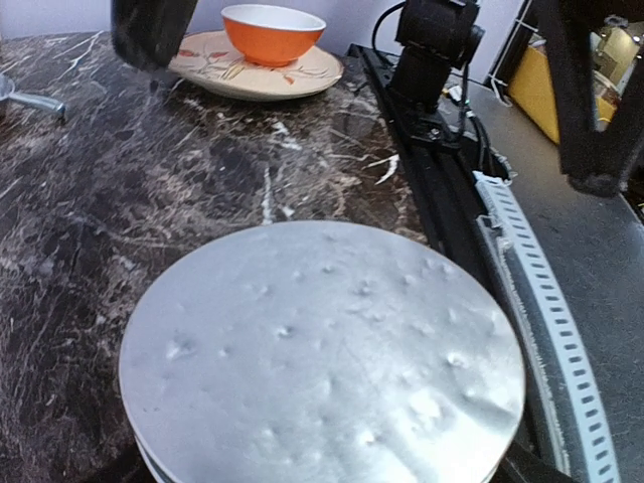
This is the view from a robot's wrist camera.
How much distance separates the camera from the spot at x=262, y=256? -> roughly 8.3 centimeters
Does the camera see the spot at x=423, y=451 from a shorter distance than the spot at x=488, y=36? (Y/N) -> Y
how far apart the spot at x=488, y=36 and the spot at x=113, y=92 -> roughly 61.6 centimeters
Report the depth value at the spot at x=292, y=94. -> roughly 28.9 centimeters
